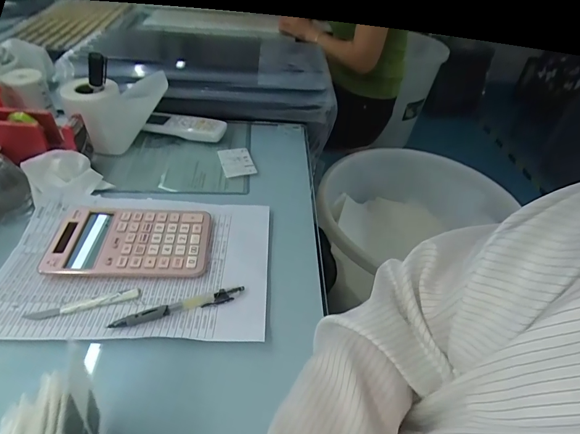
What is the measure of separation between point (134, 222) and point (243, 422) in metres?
0.27

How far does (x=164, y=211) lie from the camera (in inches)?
19.59

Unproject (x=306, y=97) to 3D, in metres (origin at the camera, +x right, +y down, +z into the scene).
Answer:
(0.030, -0.219, 0.689)

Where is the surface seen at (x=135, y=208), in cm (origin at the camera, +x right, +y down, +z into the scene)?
(-20.4, -1.2, 49.8)

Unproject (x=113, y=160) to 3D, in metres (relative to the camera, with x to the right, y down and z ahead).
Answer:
(-0.283, -0.091, 0.608)

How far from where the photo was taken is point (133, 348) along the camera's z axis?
14.29 inches

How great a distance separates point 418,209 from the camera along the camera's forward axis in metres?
1.27

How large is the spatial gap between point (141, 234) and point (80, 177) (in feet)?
0.47

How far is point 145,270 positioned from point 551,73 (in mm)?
2245

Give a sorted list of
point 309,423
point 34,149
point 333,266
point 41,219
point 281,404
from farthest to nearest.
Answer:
point 333,266, point 34,149, point 41,219, point 281,404, point 309,423

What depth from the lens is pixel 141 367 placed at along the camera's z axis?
0.36 metres

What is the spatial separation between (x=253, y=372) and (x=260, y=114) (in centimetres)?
47.6

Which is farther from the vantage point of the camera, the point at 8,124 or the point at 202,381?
the point at 8,124

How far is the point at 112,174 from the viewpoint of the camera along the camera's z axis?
594 millimetres

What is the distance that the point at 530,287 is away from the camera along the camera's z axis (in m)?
0.22

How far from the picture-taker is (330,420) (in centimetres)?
25.1

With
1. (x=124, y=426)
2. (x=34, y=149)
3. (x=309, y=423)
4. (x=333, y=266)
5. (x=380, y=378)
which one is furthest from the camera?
(x=333, y=266)

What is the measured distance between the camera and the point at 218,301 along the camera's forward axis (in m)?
0.41

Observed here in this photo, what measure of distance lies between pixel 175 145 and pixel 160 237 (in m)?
0.24

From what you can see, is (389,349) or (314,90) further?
(314,90)

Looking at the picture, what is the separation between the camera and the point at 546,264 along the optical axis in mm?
220

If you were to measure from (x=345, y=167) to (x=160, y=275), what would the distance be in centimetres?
72.2

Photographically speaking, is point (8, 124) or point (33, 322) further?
point (8, 124)
